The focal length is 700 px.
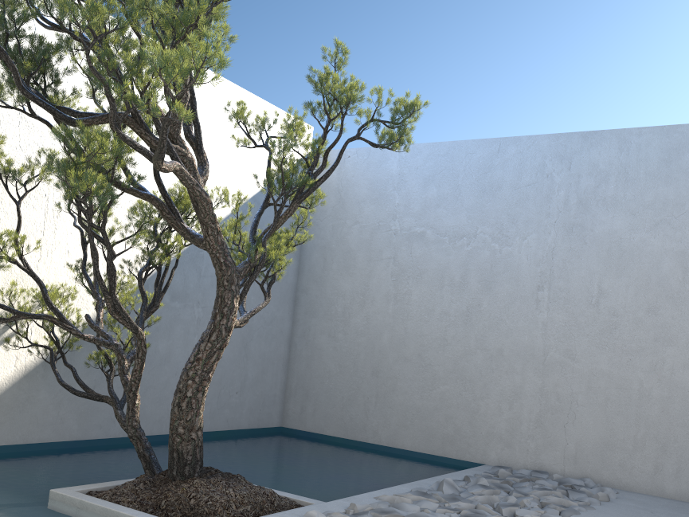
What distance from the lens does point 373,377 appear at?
6.37m

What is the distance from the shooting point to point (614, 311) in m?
5.31

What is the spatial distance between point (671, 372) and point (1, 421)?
460cm

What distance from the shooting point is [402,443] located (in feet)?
20.0

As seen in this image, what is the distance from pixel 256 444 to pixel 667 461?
3197mm

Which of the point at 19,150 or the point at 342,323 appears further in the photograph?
the point at 342,323

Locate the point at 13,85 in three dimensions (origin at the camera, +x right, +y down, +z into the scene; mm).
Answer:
(-1558, -810, 3445)

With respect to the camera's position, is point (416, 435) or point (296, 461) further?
point (416, 435)

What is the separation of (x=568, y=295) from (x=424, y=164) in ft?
5.90

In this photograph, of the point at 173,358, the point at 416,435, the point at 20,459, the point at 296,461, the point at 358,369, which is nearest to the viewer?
the point at 20,459

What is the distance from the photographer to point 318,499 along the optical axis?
13.1 ft

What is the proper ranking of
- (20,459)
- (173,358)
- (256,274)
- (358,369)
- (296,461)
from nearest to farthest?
(256,274) < (20,459) < (296,461) < (173,358) < (358,369)

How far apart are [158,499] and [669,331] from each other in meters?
3.77

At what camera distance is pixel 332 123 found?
3.99 meters

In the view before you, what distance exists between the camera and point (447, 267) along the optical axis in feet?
20.2

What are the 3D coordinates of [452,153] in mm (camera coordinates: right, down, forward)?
(952, -926, 6303)

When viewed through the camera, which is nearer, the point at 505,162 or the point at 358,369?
the point at 505,162

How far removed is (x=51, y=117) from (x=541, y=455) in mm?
4317

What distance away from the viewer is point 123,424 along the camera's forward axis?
3941 mm

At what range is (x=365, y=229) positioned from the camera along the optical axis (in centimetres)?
667

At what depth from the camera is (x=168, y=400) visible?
5621mm

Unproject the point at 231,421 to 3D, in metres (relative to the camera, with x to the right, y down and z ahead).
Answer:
(-1.01, 1.45, 6.24)

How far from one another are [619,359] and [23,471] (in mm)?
4131
